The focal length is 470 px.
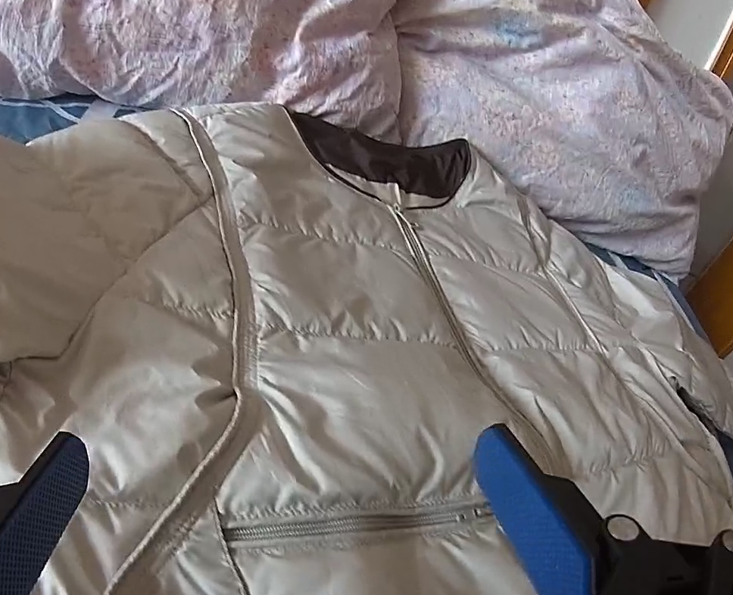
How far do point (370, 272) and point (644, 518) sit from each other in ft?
0.789

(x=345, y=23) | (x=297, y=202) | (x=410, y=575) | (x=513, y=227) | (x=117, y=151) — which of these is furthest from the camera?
(x=513, y=227)

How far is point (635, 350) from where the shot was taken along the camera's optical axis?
0.369m

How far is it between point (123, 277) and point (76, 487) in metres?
0.151

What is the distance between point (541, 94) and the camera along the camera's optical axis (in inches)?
18.72

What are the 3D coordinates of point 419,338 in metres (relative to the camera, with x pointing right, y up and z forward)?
(0.032, -0.024, 0.276)

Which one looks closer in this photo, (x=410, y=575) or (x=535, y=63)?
(x=410, y=575)

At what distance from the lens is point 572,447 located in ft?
0.794

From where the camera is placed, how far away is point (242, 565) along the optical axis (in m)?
0.139

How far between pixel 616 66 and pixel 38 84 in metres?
0.623

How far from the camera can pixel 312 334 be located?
23.9 centimetres

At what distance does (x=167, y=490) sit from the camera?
14.4cm

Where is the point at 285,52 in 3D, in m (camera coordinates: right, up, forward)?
(-0.065, 0.221, 0.374)

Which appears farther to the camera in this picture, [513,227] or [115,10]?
[513,227]

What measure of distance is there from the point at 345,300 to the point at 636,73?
48.2 cm

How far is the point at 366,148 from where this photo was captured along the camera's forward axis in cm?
40.4

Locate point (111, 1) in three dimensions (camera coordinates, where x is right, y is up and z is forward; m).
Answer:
(-0.205, 0.259, 0.296)

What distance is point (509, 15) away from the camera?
420mm

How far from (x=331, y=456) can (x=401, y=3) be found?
1.556ft

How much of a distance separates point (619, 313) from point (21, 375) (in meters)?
0.481

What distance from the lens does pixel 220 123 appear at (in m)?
0.334

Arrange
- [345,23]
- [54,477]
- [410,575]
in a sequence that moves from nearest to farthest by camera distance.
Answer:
[54,477], [410,575], [345,23]

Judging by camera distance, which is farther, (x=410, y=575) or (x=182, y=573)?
(x=410, y=575)
